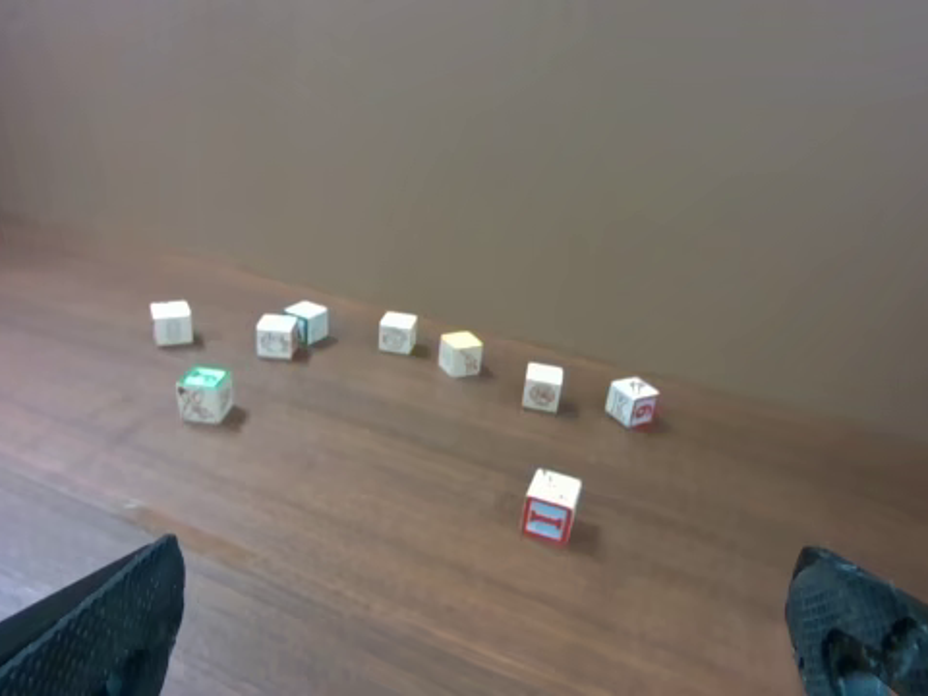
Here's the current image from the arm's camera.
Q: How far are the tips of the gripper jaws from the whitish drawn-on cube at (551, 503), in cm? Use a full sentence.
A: Measured at the fingertips, my distance to the whitish drawn-on cube at (551, 503) is 28.9 centimetres.
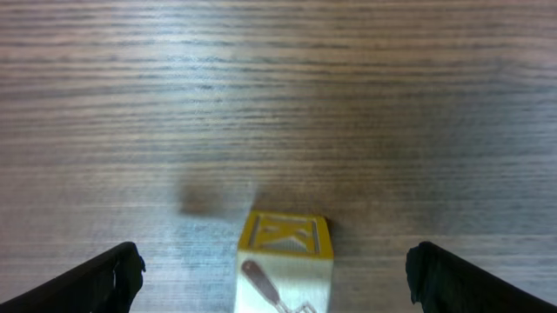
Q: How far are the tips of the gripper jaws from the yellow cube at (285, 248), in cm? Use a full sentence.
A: Measured at the fingertips, my distance to the yellow cube at (285, 248) is 1.0 centimetres.
